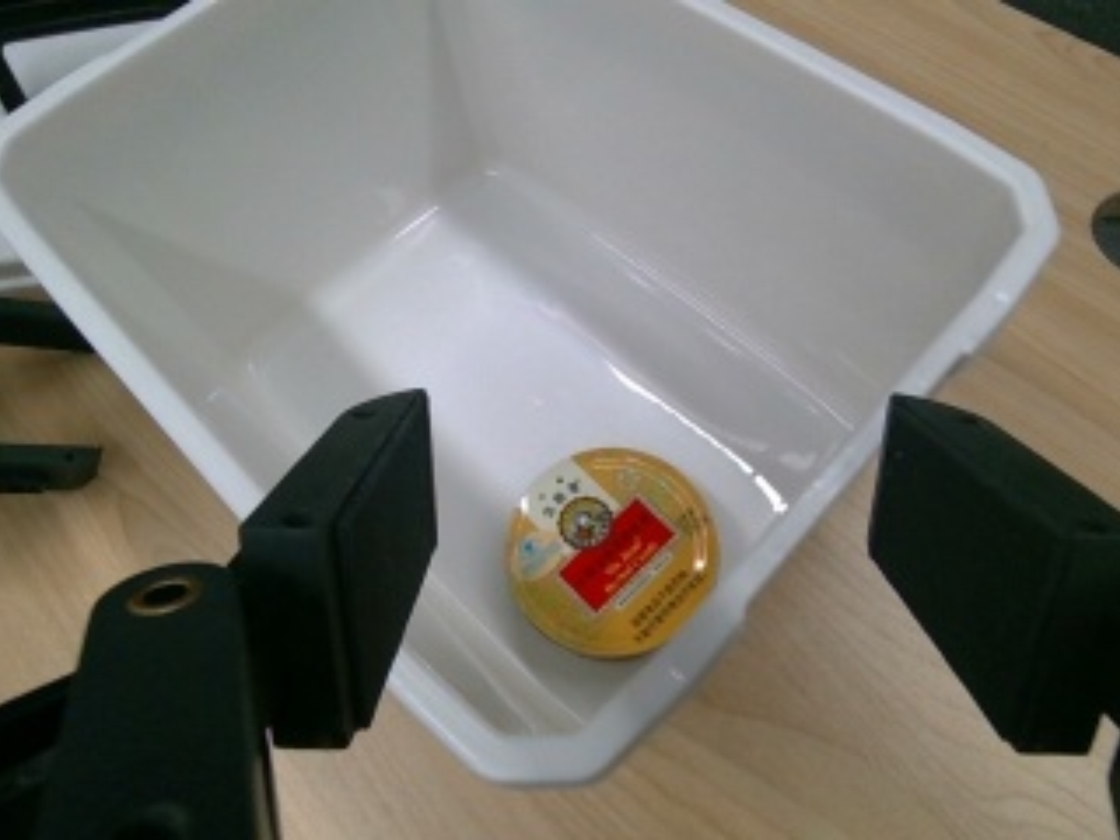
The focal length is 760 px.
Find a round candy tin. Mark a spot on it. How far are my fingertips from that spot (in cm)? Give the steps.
Where the fingertips would meet: pixel (653, 464), depth ≈ 11.2 cm
Round candy tin: pixel (614, 537), depth ≈ 24.9 cm
Forward = object depth − fingertip depth = 24.9 − 11.2 = 13.7 cm
Right of the fingertips ≈ -0.2 cm
Down from the fingertips ≈ 3.2 cm
Straight-line distance = √(forward² + right² + down²) = √(13.7² + (-0.2)² + 3.2²) = 14.1 cm
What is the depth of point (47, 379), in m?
0.330
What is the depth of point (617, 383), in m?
0.304
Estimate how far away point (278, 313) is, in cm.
32.0
